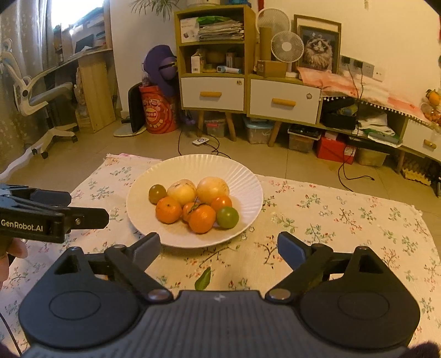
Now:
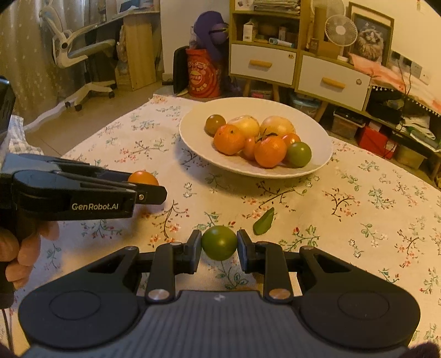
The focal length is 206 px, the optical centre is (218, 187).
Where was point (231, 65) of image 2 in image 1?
[183, 99]
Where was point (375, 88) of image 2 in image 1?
[327, 99]
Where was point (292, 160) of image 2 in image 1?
[221, 224]
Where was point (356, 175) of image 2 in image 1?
[293, 216]
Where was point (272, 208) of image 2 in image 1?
[209, 268]
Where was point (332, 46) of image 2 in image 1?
[279, 65]
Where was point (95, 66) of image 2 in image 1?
[56, 110]
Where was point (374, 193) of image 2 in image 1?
[311, 231]
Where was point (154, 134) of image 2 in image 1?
[110, 203]
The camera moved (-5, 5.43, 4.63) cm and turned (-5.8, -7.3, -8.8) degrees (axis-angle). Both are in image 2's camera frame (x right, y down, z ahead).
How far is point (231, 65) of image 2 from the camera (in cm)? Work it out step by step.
Match in image 1: (183, 99)
Lens distortion: too large to triangulate
Depth ~ 101.0 cm
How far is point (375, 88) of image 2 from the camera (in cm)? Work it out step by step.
Match in image 1: (327, 99)
Lens distortion: too large to triangulate
Depth ~ 67.9 cm
